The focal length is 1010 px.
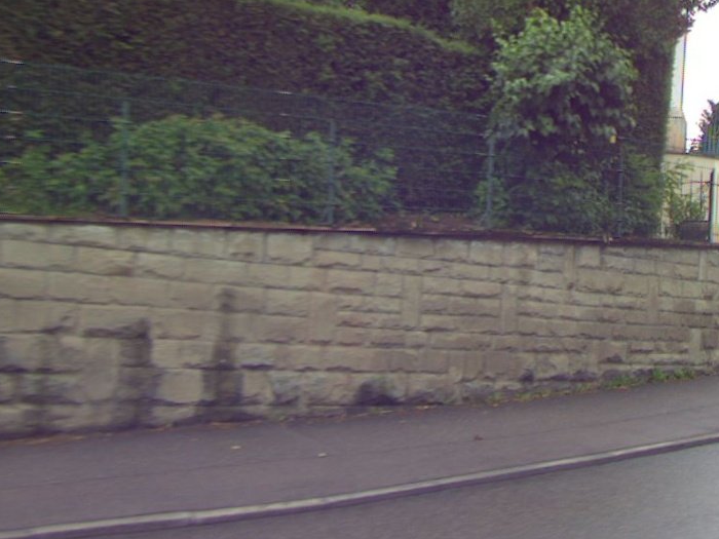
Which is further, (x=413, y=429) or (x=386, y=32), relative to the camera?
(x=386, y=32)

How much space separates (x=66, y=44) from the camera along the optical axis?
367 inches

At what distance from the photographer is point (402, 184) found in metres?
11.6

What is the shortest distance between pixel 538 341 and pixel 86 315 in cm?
549

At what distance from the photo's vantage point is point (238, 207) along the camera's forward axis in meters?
9.93

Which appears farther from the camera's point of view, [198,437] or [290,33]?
[290,33]

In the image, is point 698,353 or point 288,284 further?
point 698,353

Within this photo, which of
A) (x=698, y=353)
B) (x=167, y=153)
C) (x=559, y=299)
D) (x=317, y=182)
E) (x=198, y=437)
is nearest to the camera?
(x=198, y=437)

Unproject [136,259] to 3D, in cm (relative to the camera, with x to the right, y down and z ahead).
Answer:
(-198, -9, 906)

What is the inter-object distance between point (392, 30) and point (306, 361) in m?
3.91

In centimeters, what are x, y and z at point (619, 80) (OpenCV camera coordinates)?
(306, -214, 1177)

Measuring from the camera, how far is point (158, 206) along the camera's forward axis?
9440mm

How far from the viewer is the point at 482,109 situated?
489 inches

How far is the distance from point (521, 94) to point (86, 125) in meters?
4.88

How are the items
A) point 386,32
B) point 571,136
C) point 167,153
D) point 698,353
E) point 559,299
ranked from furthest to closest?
1. point 698,353
2. point 571,136
3. point 559,299
4. point 386,32
5. point 167,153

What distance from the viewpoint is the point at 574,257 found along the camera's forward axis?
12.4m

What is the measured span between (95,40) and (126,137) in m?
0.96

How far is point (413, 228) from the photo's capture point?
10784 millimetres

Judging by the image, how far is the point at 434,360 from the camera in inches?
431

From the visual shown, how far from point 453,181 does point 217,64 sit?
12.2 feet

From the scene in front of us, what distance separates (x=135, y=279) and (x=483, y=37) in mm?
5640

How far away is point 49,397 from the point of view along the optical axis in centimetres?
866

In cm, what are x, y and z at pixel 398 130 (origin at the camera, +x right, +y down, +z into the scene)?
(45, -152, 1152)
